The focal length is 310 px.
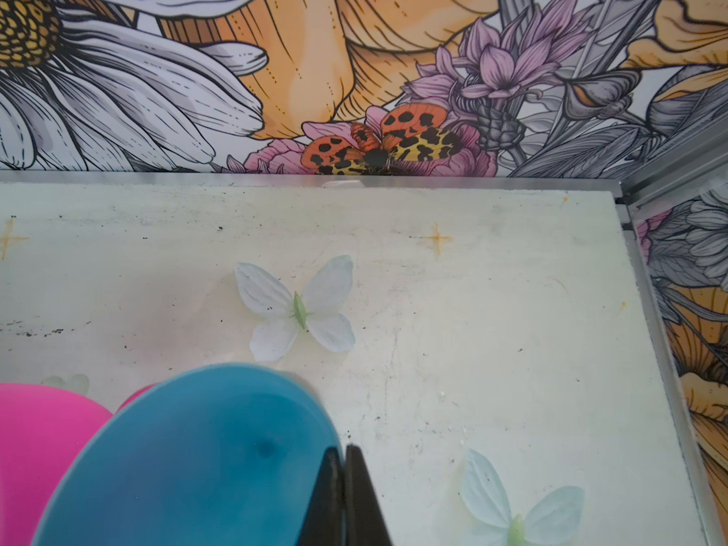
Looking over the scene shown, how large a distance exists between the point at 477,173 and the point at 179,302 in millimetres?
326

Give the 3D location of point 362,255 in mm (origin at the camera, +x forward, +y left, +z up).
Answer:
(286, 3, 13)

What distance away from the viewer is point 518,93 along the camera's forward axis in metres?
0.255

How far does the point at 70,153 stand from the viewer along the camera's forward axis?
0.261 meters

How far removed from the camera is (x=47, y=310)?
0.228 metres

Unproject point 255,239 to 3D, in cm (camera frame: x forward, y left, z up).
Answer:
(27.3, 9.9, 2.7)

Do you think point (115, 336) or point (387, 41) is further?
point (115, 336)

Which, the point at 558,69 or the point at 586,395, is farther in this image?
the point at 586,395

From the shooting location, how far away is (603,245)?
332 mm

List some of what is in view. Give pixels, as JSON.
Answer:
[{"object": "upright light blue wine glass", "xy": [198, 454]}]

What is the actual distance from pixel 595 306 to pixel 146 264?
416mm

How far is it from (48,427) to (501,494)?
0.959 ft

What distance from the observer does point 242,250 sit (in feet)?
0.879

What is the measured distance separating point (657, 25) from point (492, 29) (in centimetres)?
10.6

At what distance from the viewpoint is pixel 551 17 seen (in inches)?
8.05

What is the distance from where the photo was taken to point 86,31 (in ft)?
0.580

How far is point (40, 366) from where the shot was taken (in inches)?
8.51

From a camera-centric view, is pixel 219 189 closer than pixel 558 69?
No
